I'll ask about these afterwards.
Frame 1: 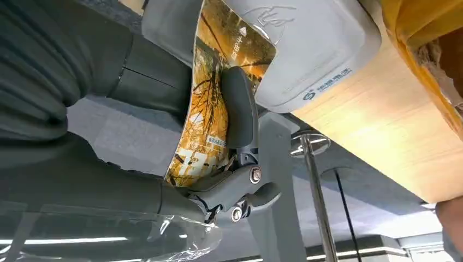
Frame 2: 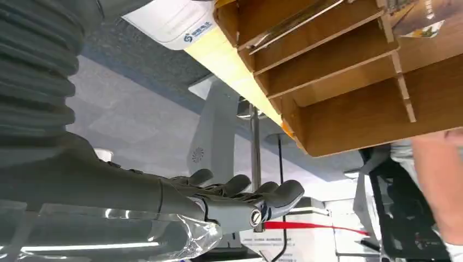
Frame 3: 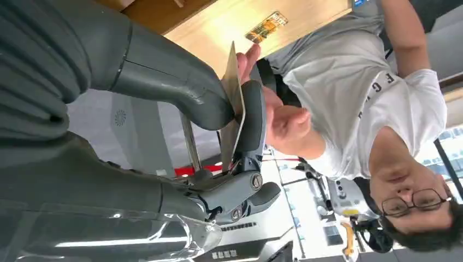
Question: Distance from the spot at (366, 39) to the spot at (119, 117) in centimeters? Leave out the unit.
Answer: 119.1

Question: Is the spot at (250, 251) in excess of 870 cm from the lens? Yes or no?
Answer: no

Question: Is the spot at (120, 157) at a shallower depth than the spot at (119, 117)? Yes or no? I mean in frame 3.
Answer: no

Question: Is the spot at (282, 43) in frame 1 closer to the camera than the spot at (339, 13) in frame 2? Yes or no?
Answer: yes

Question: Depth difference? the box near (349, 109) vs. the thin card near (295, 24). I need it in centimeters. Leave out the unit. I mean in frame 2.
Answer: 7.0

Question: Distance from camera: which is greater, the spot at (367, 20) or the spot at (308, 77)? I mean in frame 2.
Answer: spot at (308, 77)

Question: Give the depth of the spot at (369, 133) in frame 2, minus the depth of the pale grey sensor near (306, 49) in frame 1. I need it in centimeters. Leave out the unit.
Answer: 8.5

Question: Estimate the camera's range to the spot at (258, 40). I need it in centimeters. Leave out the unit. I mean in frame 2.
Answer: 18.2

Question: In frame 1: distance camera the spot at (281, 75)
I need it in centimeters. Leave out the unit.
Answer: 14.2

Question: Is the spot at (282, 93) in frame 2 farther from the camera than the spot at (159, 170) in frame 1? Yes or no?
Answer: no

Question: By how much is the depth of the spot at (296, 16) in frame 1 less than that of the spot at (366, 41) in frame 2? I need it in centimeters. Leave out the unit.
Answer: 5.5

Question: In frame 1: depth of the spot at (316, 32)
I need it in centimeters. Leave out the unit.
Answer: 12.0

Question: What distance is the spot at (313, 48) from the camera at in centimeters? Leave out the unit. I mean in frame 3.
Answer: 77.0

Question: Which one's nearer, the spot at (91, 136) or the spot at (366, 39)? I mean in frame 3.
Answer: spot at (366, 39)

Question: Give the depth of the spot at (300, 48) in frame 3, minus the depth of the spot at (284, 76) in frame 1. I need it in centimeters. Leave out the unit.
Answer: 64.6

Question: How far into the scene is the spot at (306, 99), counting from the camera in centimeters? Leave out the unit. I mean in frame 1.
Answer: 16.1

